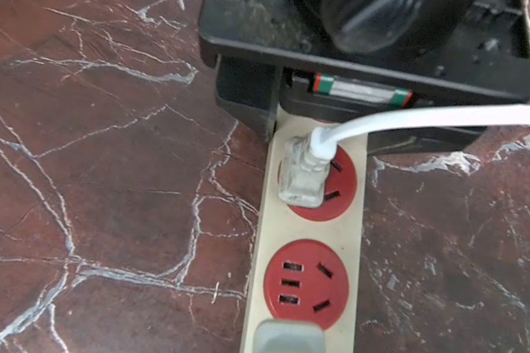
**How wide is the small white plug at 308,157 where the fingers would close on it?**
approx. 2.0 centimetres

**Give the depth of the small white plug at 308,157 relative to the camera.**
approx. 15.5 centimetres

